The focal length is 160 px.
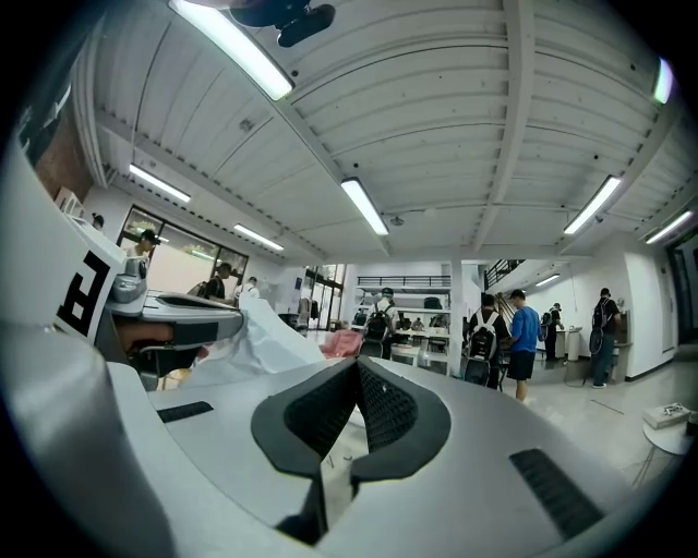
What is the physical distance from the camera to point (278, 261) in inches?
203.60

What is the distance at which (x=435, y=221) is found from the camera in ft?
8.465

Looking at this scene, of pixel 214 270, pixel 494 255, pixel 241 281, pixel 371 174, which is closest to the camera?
pixel 371 174

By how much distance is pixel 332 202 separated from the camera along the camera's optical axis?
2.455 meters

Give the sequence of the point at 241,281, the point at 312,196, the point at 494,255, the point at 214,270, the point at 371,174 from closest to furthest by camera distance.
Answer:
the point at 371,174
the point at 312,196
the point at 494,255
the point at 214,270
the point at 241,281

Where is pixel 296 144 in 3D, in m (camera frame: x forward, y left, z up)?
(1.463, 0.667, 1.491)

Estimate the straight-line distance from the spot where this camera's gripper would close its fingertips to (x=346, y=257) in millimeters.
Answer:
4372

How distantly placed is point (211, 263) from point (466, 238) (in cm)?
628.1

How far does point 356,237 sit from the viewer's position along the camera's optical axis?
138.31 inches

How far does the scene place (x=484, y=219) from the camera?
208.9 centimetres

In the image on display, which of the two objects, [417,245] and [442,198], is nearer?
[442,198]

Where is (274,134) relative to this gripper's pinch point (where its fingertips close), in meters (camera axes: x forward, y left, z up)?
(1.214, 0.874, 1.605)

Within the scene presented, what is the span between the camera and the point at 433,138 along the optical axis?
1.238 metres

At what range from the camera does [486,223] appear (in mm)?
2058

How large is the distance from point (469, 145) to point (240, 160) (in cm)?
270.9

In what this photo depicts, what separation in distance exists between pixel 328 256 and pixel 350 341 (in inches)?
99.21

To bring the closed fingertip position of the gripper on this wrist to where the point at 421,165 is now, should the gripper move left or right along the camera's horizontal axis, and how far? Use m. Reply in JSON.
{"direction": "right", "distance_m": 0.743}

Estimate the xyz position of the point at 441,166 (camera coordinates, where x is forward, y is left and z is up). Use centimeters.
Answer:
(153.3, -95.7, 128.1)

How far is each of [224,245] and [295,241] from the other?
2.306 metres

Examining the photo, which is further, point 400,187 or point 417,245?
point 417,245

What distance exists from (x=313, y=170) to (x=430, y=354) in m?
3.554

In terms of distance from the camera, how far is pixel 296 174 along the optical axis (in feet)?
6.317

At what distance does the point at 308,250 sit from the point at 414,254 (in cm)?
263.7

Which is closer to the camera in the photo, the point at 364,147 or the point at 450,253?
the point at 364,147

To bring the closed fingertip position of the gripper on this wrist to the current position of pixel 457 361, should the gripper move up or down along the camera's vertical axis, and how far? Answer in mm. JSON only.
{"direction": "down", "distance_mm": 1464}

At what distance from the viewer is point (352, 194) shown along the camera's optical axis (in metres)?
1.736

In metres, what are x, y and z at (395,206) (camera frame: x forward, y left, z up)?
(2.391, -0.599, 1.123)
